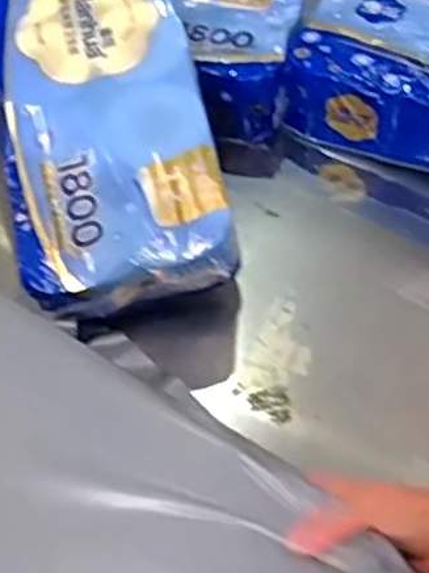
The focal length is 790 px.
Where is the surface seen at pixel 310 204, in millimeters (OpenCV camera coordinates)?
(121, -103, 991)

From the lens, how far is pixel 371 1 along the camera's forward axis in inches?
39.83

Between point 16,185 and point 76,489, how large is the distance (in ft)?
1.322

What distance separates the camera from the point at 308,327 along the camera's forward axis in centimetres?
87.1

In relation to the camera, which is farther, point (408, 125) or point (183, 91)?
point (408, 125)

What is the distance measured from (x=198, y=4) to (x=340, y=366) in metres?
0.496

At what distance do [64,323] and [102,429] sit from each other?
32.3 cm

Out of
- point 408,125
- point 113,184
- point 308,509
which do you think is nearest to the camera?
point 308,509

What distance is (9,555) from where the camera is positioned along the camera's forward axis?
45.5cm

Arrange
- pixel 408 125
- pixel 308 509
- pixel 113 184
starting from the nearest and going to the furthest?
pixel 308 509
pixel 113 184
pixel 408 125

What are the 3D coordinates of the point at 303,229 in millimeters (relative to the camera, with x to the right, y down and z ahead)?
(106, -68, 934)

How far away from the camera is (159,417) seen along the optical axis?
505 millimetres

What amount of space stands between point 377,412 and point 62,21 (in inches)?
20.77

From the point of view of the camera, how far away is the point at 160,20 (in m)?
0.842

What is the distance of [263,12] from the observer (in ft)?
3.314

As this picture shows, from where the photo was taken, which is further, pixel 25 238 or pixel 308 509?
pixel 25 238

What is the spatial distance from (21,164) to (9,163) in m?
0.016

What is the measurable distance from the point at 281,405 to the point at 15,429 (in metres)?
0.361

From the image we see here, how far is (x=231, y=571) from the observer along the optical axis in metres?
0.449

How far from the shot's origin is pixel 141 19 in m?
0.842

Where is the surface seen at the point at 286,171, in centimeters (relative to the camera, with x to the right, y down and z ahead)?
(9.4, -14.9, 102.0)

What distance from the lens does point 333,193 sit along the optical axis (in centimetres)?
103.1

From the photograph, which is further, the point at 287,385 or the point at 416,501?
the point at 287,385
